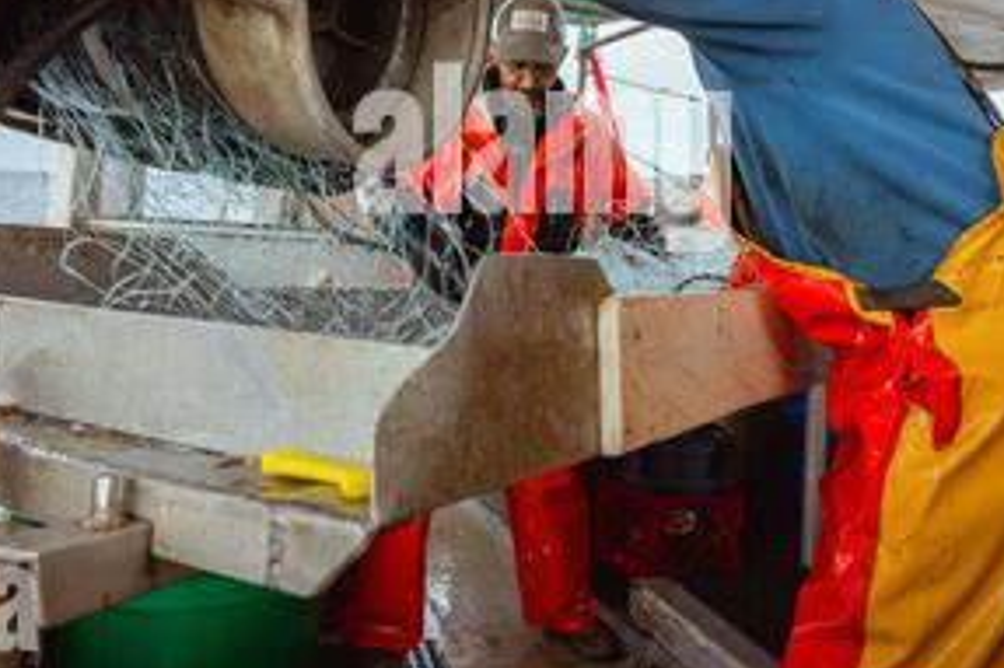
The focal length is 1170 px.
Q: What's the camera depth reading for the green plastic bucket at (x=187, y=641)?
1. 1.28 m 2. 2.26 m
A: 1
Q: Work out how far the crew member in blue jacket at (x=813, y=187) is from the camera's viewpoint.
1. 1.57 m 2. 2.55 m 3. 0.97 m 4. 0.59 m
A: 1
